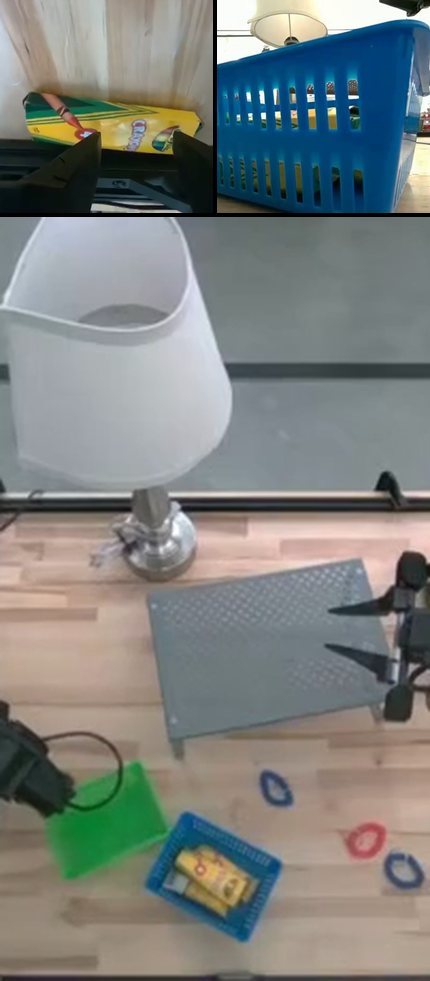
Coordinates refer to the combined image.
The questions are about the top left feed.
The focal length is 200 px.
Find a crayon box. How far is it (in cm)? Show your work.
Location: (113, 124)
Endpoints: (25, 115), (194, 136)
Span in the image = √((194 - 25)² + (136 - 115)²) = 170 px
Real span ≈ 9.8 cm
Distance from the camera = focal length × real span / span in the image = 200 × 9.8 / 170 = 11.5 cm
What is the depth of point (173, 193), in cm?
13.3
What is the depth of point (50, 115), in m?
0.108
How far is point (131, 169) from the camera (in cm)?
13.8
